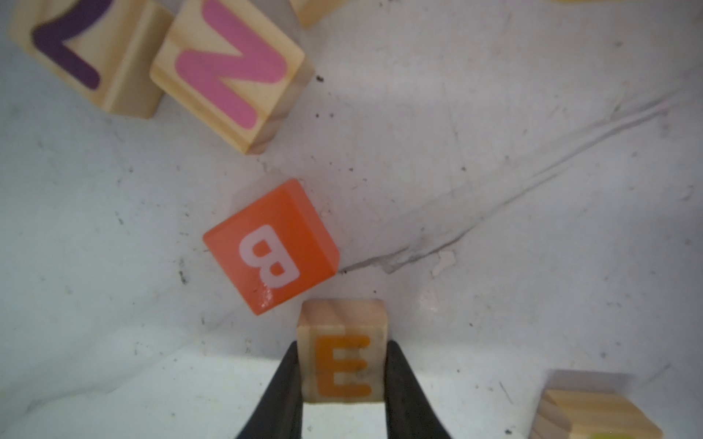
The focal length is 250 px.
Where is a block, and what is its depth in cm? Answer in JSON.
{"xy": [230, 66], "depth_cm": 6.1}
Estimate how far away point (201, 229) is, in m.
0.088
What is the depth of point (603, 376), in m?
0.096
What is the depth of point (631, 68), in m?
0.070
